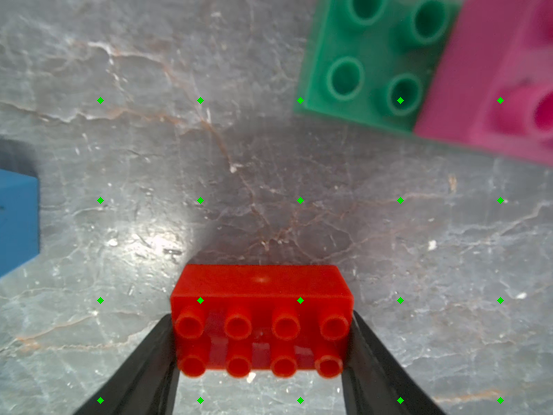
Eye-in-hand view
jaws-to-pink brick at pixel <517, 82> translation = Right: 0.047 m, up: 0.087 m, back: 0.011 m.
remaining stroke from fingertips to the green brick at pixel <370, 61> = 0.009 m.
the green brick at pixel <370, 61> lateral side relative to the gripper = Right.
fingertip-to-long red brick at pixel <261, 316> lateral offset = Left: 0.003 m.
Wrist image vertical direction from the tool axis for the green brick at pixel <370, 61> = Up.
